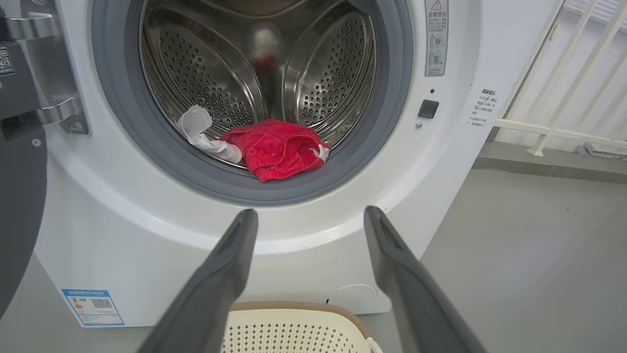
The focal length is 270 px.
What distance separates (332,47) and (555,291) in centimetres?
98.2

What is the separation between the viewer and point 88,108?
27.8 cm

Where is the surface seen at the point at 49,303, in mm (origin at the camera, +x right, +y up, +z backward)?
(-468, -225, -447)

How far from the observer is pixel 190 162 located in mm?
347

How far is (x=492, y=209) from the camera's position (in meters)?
1.086

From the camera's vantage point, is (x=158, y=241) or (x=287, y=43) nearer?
(x=158, y=241)

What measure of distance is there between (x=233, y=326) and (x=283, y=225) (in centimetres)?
20.4

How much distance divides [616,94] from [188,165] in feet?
6.652

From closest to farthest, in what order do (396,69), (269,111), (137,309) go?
(396,69) → (137,309) → (269,111)

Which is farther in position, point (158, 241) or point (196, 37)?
point (196, 37)

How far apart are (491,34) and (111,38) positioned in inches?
14.96

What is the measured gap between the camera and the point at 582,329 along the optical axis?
669 millimetres

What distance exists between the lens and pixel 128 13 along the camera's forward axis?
9.52 inches

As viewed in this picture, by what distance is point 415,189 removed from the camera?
0.385 metres

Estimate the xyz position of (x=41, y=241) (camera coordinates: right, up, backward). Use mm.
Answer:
(-356, -85, -336)

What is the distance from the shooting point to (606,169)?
55.49 inches

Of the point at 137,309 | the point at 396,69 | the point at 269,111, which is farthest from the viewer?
the point at 269,111

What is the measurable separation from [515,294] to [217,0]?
1049 millimetres

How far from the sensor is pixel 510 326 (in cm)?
63.4

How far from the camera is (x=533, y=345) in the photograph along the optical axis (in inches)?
23.59

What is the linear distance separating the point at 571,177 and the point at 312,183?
1805mm

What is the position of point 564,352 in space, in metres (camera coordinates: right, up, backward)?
(0.631, -0.442, -0.600)

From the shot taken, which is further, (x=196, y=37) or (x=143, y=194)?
(x=196, y=37)
